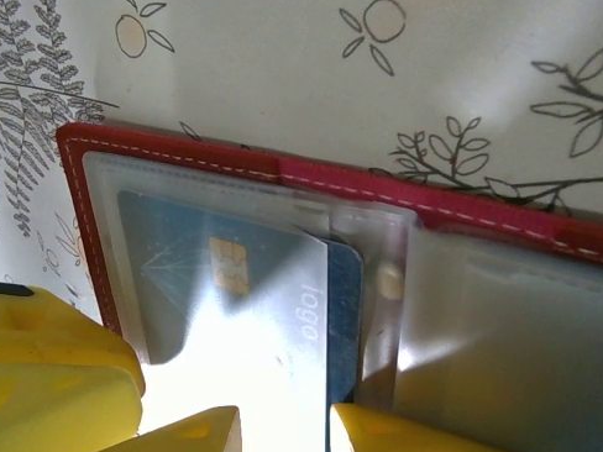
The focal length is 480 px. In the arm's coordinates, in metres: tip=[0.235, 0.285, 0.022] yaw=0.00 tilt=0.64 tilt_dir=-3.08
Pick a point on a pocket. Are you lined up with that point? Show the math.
Pocket: at (235, 306)
Spot straight below the gripper: (310, 404)
Gap right in the picture ≈ -0.018 m
Gap up in the picture ≈ 0.018 m
Picture right, in the arm's axes = (cos(yaw), sin(yaw)) = (cos(0.00), sin(0.00)) = (1.000, 0.000)
Picture up, in the arm's axes = (-sin(yaw), cos(yaw)) = (0.000, 1.000)
Move = gap right × picture right + gap up × picture up = -0.018 × (1.000, 0.000) + 0.018 × (0.000, 1.000) = (-0.018, 0.018) m
Target = tip + move = (0.235, 0.285) + (-0.018, 0.018) = (0.217, 0.303) m
Length of the move = √((-0.018)² + 0.018²) = 0.025 m
Lined up (within 0.02 m)? 0.025 ≥ 0.02, so no
